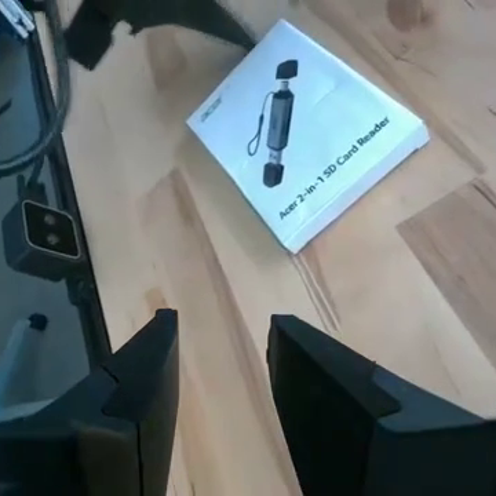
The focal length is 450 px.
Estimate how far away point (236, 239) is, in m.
0.258
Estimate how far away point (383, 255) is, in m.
0.206
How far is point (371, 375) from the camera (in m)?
0.071
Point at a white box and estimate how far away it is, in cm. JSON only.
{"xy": [350, 132], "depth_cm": 21.8}
